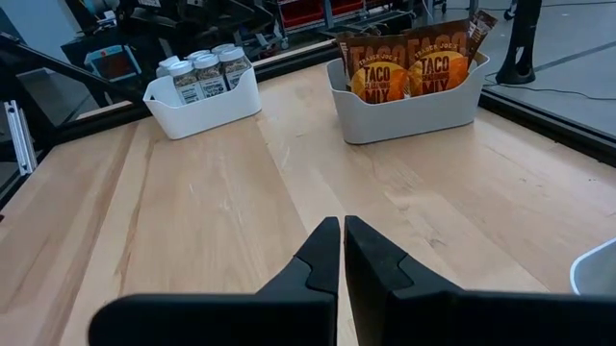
(1) How much farther from the camera is the spot at (32,64) than the spot at (506,135)? Spell it out.
Solution: twenty centimetres
(2) Which of the spot at (474,78) and the spot at (534,91) is the camera farther from?
Solution: the spot at (534,91)
(3) Need the closer of the spot at (400,97) and the spot at (551,53) to the camera.
Solution: the spot at (400,97)
